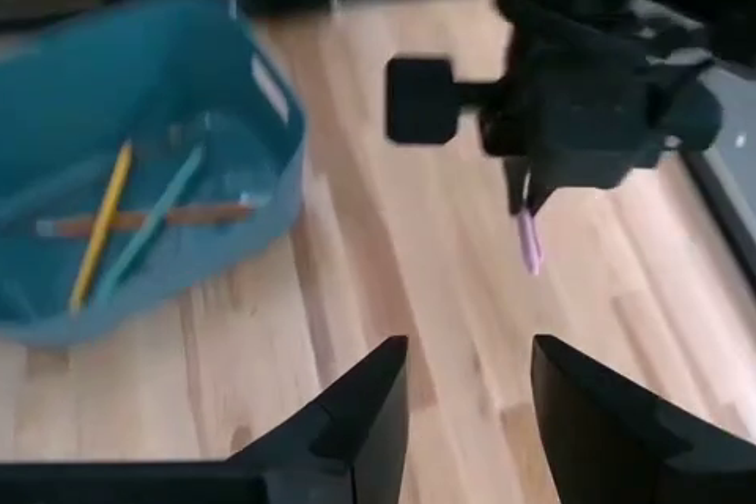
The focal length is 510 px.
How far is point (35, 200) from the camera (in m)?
0.441
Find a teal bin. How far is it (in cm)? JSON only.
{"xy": [155, 76], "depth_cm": 41.6}
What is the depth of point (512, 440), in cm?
41.1
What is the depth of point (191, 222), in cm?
45.2
